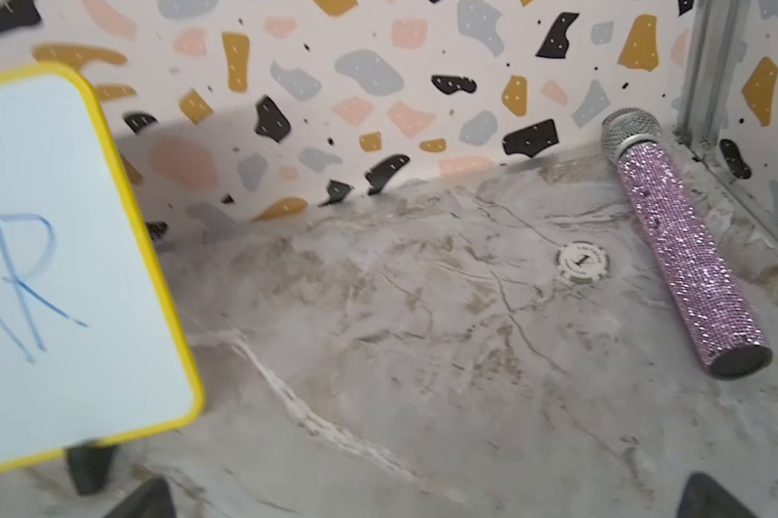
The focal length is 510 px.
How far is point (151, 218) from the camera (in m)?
0.51
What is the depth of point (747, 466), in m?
0.27
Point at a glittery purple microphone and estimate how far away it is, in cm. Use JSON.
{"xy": [684, 240], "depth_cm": 34.5}
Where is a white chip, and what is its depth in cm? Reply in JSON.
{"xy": [581, 263], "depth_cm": 39.2}
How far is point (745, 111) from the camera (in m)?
0.47
